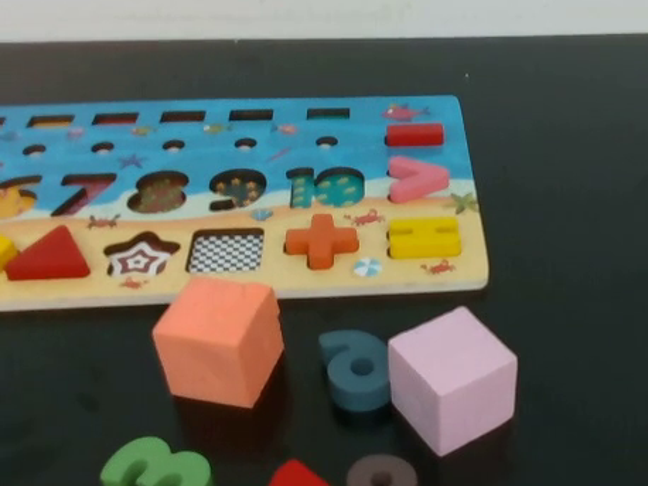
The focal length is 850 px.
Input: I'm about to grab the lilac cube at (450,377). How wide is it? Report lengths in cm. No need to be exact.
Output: That'd be about 6 centimeters.
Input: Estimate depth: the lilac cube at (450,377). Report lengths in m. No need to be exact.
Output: I'd estimate 0.33 meters.
